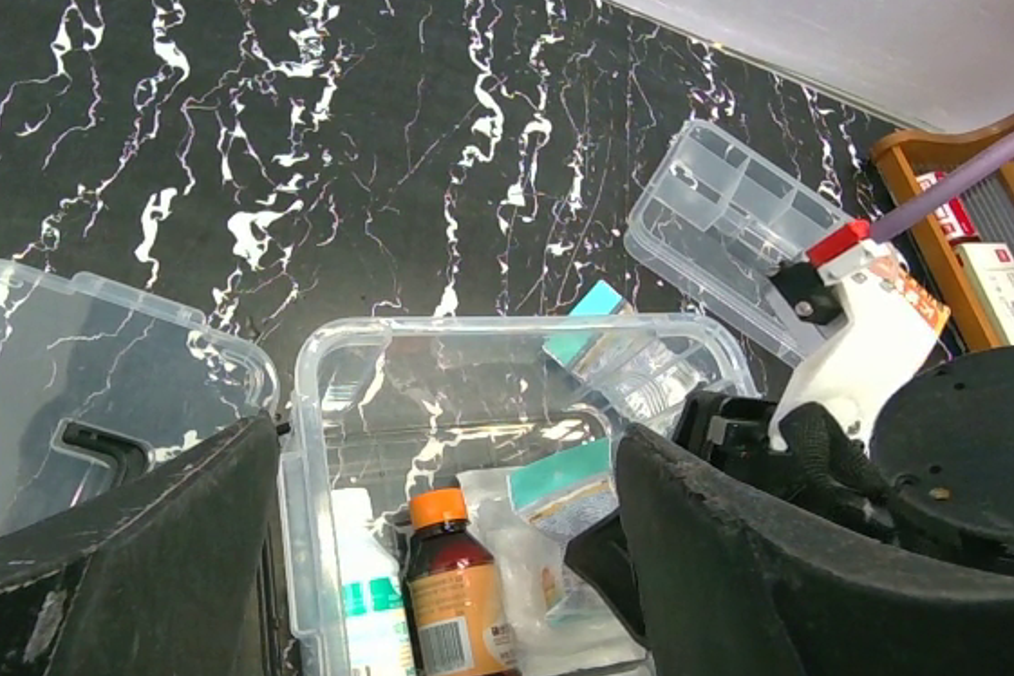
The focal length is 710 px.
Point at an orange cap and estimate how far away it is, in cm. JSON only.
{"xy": [438, 507], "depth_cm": 35.1}
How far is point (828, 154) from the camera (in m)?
0.65
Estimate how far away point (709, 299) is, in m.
0.50
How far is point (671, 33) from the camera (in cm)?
64.5
